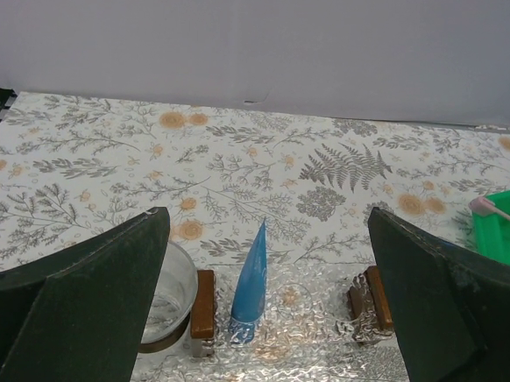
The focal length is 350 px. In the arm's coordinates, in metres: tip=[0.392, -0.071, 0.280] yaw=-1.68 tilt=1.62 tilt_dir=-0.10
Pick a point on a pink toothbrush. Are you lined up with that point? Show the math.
Pink toothbrush: at (481, 206)
Spot straight below the gripper: (225, 367)
Offset right in the picture ~ 0.316 m
Offset up in the picture ~ 0.190 m
Picture right, in the arm's axes = (cos(yaw), sin(yaw)) = (cos(-1.68), sin(-1.68)) = (-0.109, -0.994)
Picture up, in the arm's axes = (-sin(yaw), cos(yaw)) = (0.994, -0.109)
Move = offset right * picture right + offset up * picture up = 0.316 * (-0.109, -0.994) + 0.190 * (0.994, -0.109) = (0.154, -0.335) m
New position = tip + move = (0.392, -0.071) + (0.154, -0.335) = (0.546, -0.406) m
Length of the move = sqrt(0.154**2 + (-0.335)**2) = 0.369 m
Lined up (within 0.02 m)? 0.369 >= 0.02, so no
